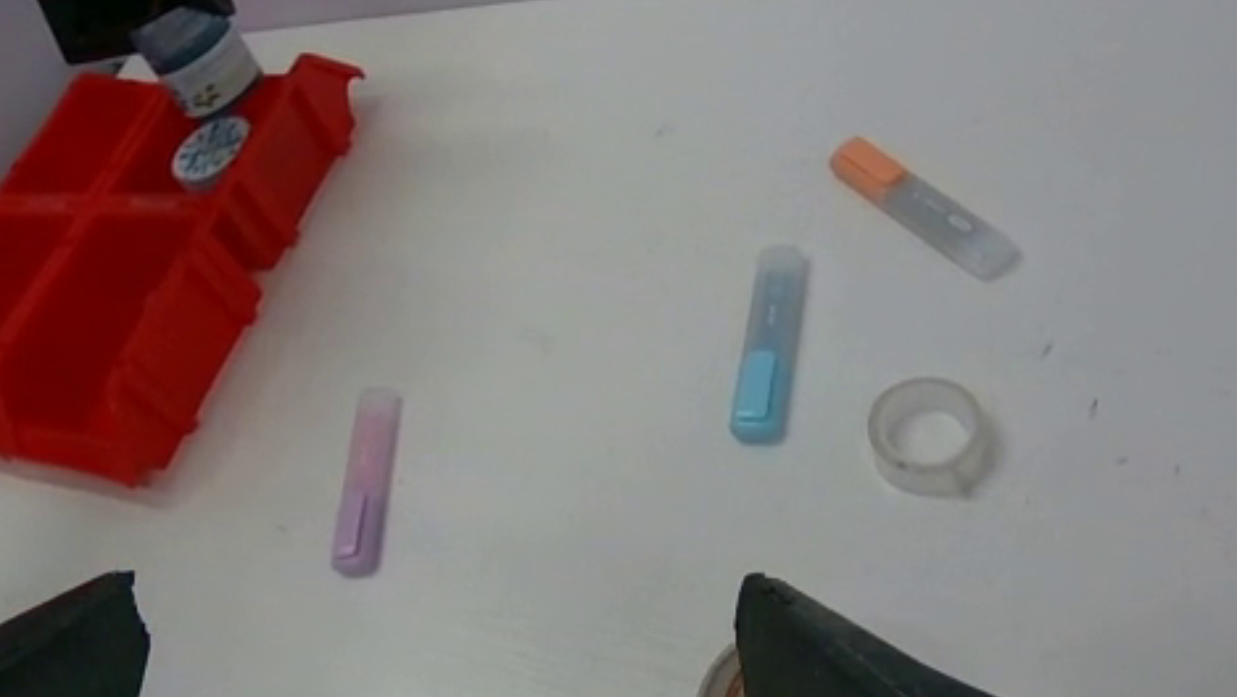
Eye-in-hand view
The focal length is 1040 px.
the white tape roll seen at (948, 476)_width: 5 centimeters.
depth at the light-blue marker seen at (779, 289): 54 centimeters.
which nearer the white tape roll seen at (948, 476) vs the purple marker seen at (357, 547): The white tape roll.
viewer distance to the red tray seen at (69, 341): 70 centimeters.
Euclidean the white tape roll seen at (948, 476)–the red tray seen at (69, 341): 55 centimeters.
